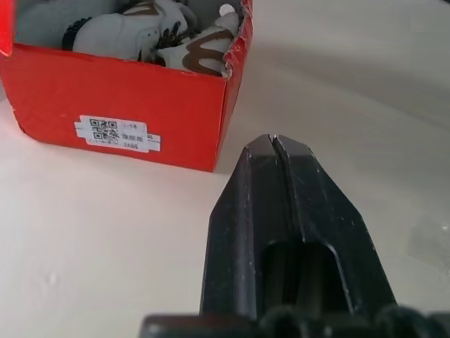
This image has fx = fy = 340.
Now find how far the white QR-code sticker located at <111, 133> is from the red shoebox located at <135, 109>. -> 33 millimeters.
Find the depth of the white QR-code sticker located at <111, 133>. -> 245 millimeters.
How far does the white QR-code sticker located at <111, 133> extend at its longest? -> 63 millimeters.
